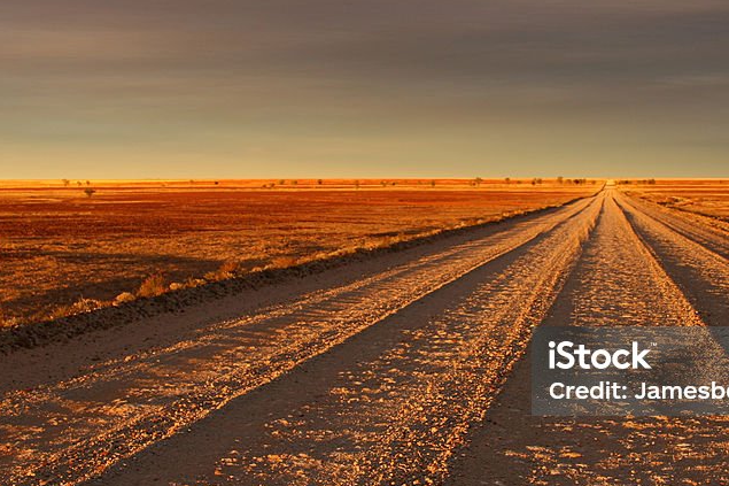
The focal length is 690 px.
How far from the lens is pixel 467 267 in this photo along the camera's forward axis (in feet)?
63.1

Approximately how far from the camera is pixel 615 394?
7368 mm

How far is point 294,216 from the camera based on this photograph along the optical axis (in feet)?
182

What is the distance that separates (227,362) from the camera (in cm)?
896

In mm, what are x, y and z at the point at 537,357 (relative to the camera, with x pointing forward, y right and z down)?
(8897, 2266, 1499)

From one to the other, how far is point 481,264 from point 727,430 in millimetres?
13614

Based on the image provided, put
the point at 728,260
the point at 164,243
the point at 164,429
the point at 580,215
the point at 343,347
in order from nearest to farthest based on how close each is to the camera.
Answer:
the point at 164,429
the point at 343,347
the point at 728,260
the point at 164,243
the point at 580,215

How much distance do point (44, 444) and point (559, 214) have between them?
4800cm

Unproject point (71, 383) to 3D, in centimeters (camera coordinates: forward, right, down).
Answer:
(822, -333, 160)

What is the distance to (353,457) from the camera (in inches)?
222

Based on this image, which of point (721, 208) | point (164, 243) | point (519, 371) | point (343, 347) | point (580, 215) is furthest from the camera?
point (721, 208)

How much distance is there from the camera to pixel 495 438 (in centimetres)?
604

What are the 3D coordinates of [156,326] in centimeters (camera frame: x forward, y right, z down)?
(1166, -338, 138)

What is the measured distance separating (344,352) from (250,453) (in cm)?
367

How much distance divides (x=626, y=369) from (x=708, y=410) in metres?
1.64

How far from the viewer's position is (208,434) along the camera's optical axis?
20.6 ft

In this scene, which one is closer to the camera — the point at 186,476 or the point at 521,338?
the point at 186,476

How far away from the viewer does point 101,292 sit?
1730cm

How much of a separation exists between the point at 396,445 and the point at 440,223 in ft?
130

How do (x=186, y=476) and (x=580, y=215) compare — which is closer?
(x=186, y=476)

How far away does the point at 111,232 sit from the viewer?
3833 centimetres

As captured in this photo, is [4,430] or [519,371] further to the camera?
[519,371]

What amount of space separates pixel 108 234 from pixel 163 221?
12.0m
